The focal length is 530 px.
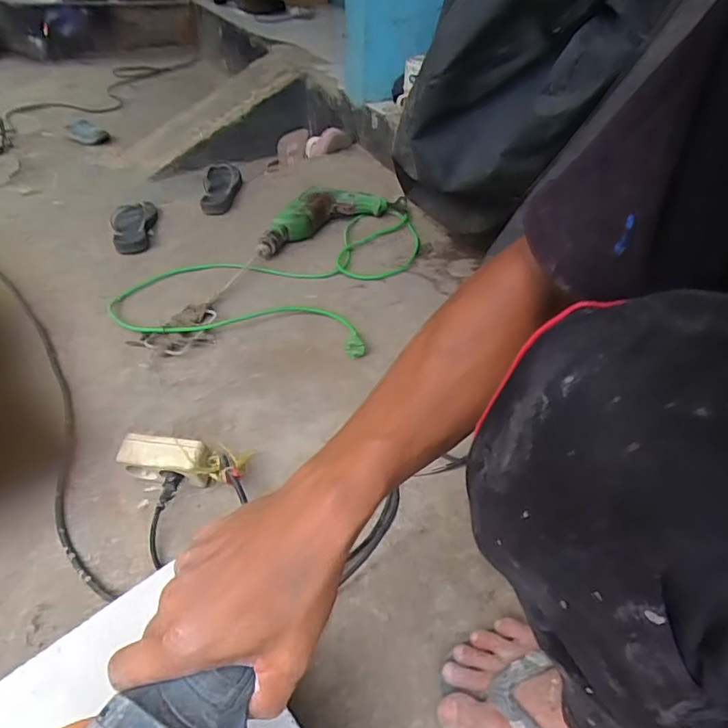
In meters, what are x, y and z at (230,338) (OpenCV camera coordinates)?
(-0.217, -0.042, 0.865)

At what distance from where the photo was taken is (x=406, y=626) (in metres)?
0.539

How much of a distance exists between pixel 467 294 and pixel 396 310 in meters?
0.556

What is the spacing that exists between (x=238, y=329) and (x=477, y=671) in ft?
1.990

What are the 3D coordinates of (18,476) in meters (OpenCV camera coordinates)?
(-0.443, 0.144, 0.685)

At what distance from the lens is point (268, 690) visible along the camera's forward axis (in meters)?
0.292

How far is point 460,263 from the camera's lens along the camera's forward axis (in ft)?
3.344

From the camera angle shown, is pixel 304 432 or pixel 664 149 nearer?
pixel 664 149

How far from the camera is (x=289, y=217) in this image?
105.2cm

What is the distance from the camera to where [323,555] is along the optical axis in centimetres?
29.1

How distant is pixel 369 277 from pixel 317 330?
0.557 ft

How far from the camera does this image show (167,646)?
0.895 feet

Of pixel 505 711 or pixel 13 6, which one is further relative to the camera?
pixel 13 6

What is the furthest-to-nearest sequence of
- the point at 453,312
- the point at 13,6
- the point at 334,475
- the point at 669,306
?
the point at 13,6 > the point at 453,312 > the point at 334,475 > the point at 669,306

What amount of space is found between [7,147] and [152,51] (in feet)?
2.713

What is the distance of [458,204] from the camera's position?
0.817 meters

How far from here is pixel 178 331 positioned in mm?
851

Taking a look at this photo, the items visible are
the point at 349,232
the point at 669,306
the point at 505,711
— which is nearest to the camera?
the point at 669,306

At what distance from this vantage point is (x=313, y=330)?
88.0 centimetres

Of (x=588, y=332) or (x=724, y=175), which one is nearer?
(x=588, y=332)

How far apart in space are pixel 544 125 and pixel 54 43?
7.340 feet

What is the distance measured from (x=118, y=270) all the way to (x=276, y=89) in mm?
866

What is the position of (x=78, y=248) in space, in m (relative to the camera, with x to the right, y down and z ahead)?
(-0.595, -0.242, 1.111)
